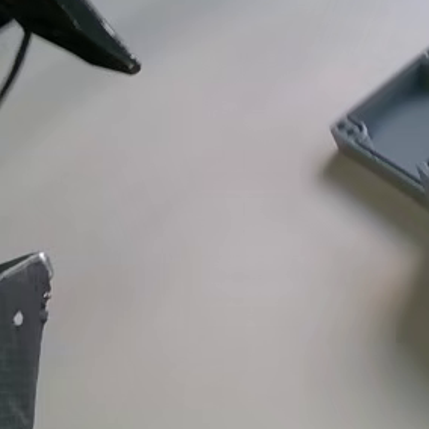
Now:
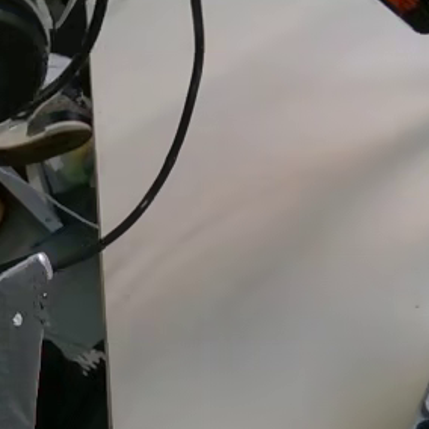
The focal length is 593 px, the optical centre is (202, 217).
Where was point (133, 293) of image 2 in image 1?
hidden
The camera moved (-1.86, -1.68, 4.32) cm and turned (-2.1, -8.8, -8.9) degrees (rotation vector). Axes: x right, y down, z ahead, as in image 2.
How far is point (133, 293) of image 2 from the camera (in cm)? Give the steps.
Same point in image 1: hidden, so can't triangulate
Depth: about 32.7 cm
